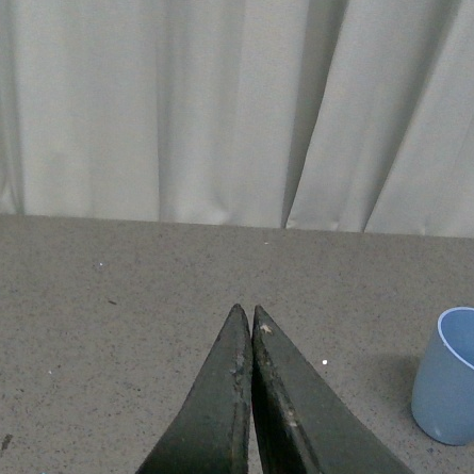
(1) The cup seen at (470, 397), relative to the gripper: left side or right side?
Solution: Right
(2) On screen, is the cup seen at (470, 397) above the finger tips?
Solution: No
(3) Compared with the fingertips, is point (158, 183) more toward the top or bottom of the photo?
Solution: Top
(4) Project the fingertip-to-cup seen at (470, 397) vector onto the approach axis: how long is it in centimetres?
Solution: 14.0 centimetres
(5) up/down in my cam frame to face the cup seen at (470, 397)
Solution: Down
